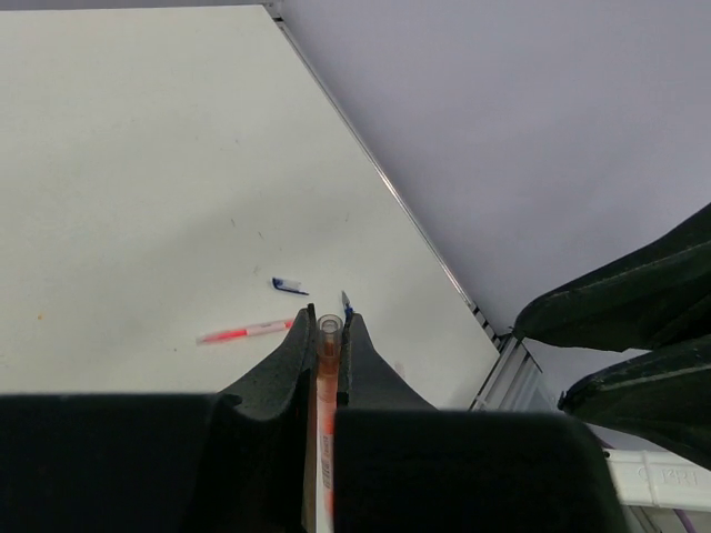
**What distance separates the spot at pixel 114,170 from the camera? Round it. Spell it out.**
Forty-five centimetres

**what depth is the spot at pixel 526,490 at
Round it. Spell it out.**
Three centimetres

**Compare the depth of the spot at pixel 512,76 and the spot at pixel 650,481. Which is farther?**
The spot at pixel 512,76

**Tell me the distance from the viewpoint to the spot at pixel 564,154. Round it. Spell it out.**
Sixty centimetres

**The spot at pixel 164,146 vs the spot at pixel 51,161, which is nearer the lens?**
The spot at pixel 51,161

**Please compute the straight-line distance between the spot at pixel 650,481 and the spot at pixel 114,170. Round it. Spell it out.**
Sixty-two centimetres

